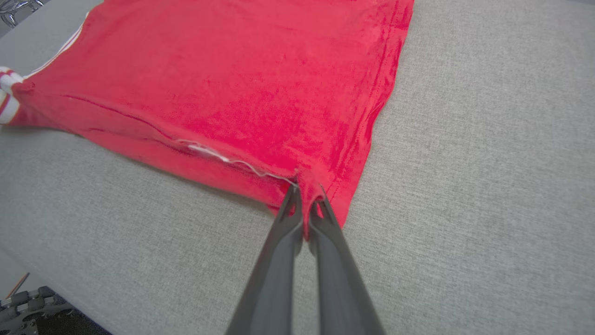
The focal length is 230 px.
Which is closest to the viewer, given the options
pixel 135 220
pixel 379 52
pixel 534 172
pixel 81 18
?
pixel 534 172

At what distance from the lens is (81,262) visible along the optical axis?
188mm

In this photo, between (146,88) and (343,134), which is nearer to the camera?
(343,134)

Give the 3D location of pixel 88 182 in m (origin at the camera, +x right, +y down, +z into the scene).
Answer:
(-0.194, 0.015, 0.209)

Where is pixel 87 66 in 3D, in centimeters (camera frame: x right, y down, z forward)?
(-25.5, -12.3, 27.1)

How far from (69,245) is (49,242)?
27mm

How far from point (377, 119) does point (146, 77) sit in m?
0.24

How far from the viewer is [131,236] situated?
185 mm

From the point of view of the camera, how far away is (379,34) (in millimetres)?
227

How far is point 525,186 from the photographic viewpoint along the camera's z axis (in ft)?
0.50

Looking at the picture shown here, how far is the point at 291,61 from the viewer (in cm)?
22.5

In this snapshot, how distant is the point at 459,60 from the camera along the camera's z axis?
20.8cm

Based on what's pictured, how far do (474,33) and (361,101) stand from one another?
0.15 metres

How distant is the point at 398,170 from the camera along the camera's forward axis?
16.9 cm

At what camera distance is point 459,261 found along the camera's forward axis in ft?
0.47

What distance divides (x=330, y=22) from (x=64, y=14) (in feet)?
1.47

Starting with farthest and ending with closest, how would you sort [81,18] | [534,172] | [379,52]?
[81,18] > [379,52] > [534,172]

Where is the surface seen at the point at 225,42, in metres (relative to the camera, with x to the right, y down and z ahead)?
(-0.078, -0.137, 0.251)

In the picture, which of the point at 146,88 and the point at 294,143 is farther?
the point at 146,88

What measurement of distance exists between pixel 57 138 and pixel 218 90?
0.19 metres

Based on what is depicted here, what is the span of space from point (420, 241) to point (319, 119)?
0.12 meters

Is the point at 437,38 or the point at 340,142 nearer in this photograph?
the point at 340,142

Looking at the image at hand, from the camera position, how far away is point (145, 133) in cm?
20.7
